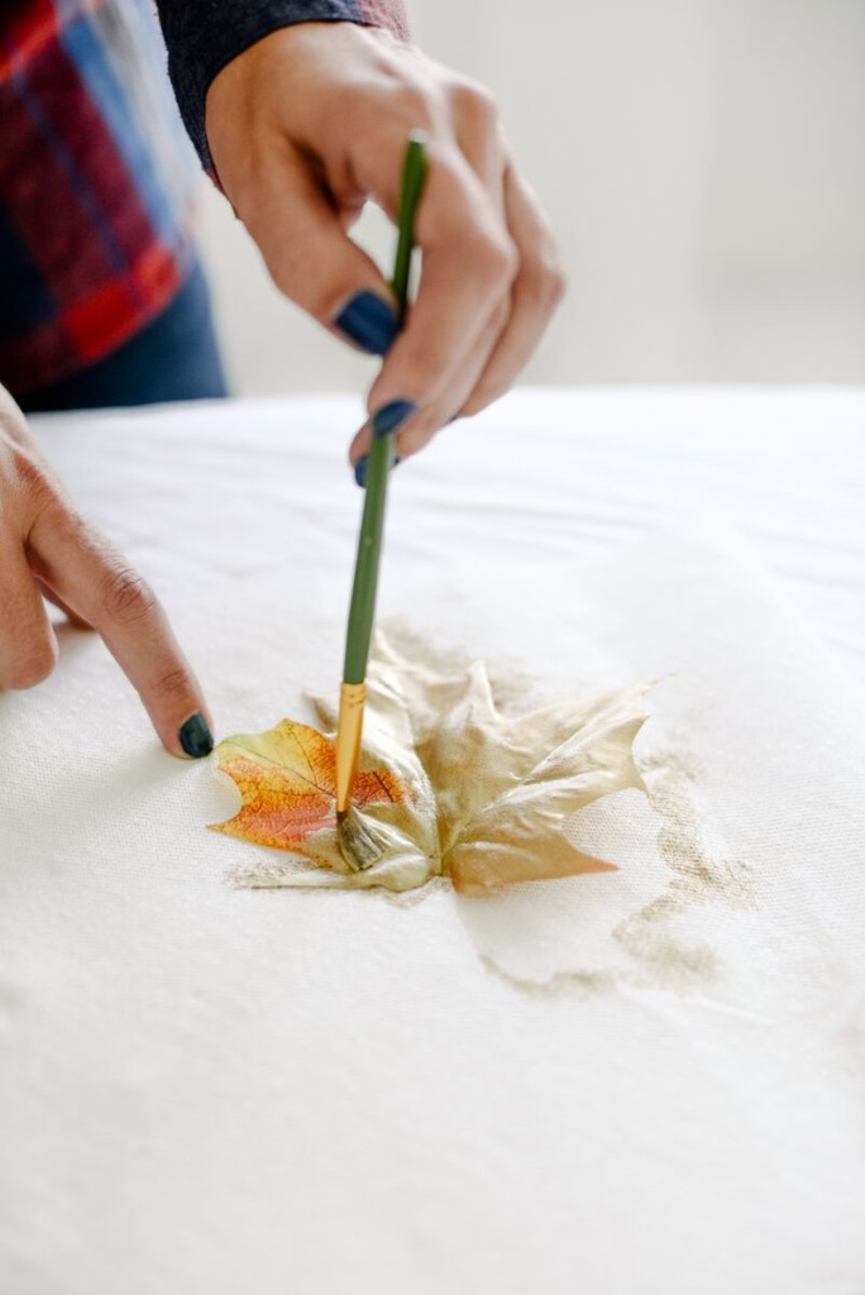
1. How much length does the paintbrush near [368, 550] have?
[A] 12 cm [B] 8 cm [C] 17 cm [D] 24 cm
[C] 17 cm
